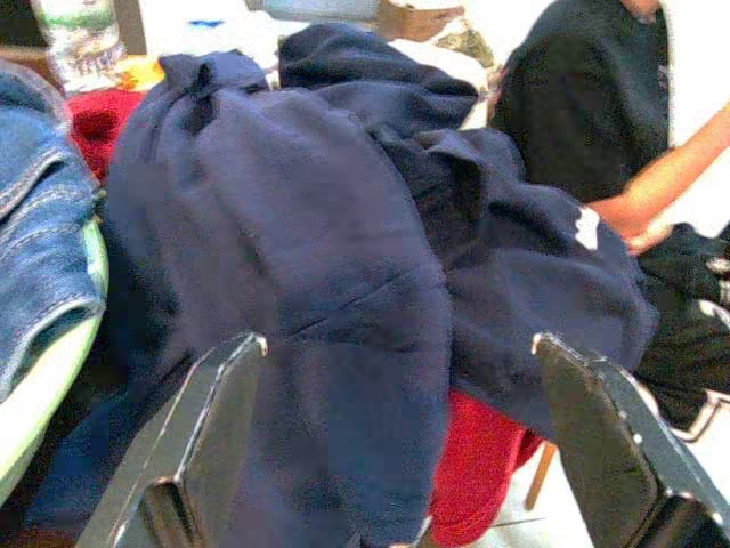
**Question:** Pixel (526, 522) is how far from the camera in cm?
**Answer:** 93.2cm.

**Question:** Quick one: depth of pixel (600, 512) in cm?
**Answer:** 8.1cm.

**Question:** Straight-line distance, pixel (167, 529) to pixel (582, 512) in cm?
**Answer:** 7.4cm.

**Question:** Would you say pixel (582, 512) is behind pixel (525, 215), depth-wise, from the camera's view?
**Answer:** Nope.

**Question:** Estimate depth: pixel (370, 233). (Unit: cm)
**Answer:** 22.9cm.

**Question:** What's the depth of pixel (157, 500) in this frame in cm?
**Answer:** 6.5cm.

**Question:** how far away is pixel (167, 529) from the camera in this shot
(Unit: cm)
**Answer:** 6.9cm.

